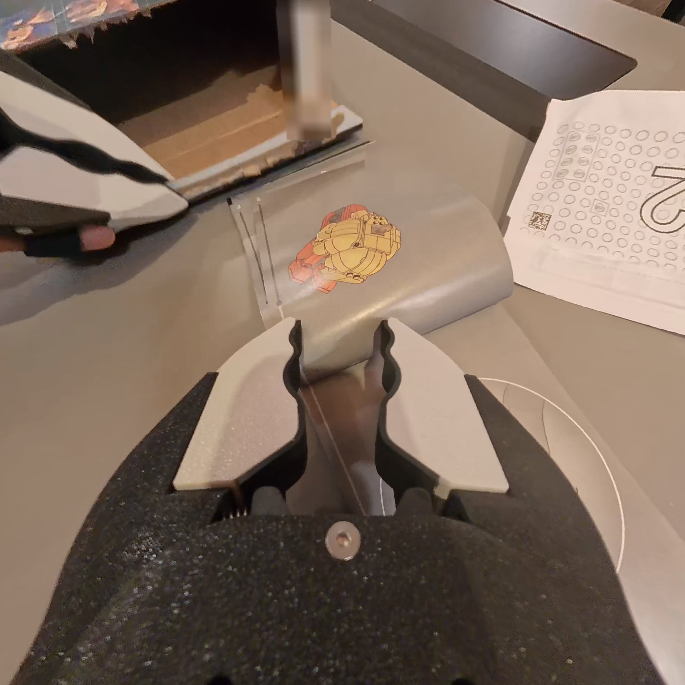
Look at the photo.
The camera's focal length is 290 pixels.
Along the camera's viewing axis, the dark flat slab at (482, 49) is 10.4 inches out.
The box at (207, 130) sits 10.1 inches from the camera.
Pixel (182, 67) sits 11.6 inches from the camera.
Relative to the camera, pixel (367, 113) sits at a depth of 9.7 inches.
